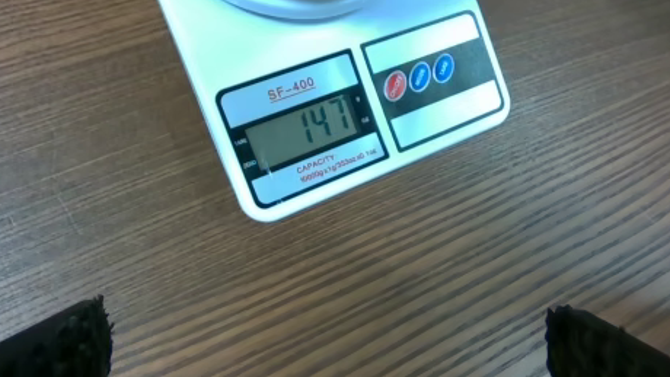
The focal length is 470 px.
More than 87mm between the camera and the surface at x=226, y=284? -> yep
Please report the distance between the lens and the wooden bench @ x=21, y=162. -> ~201mm
how far apart the white digital scale @ x=201, y=51 and the surface at x=168, y=290 -> ~106mm
So how far is the surface at x=348, y=141 from the wooden bench @ x=21, y=162? -> ~142mm
Where along the depth axis is the white digital scale @ x=201, y=51, counting from the camera? -> ~202mm
Seen from the camera, which is farther off, the surface at x=168, y=290 or the surface at x=523, y=95? -> the surface at x=523, y=95
I'd like the distance from the camera to the surface at x=348, y=141. -> ~222mm
What's the depth of the surface at x=542, y=299 in this frame? -> ~257mm
